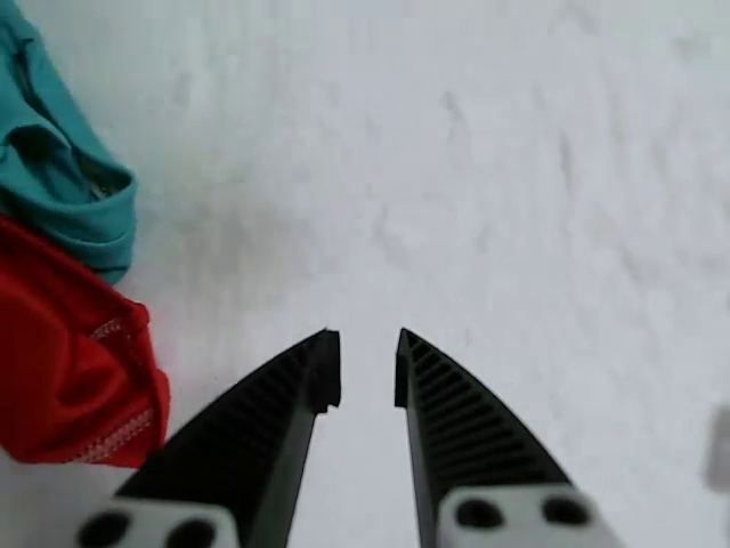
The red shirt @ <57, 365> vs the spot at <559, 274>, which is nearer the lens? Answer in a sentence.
Depth-wise, of the red shirt @ <57, 365> and the spot at <559, 274>, the nearer is the red shirt @ <57, 365>.

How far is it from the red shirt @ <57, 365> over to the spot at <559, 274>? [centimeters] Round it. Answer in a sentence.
A straight line from the red shirt @ <57, 365> to the spot at <559, 274> would be 15 centimeters long.

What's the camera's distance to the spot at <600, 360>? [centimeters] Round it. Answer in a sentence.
The camera sees the spot at <600, 360> at a depth of 17 centimeters.

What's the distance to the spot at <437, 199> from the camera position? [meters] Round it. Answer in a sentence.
From where the picture was taken, the spot at <437, 199> is about 0.17 meters away.

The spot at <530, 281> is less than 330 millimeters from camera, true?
yes

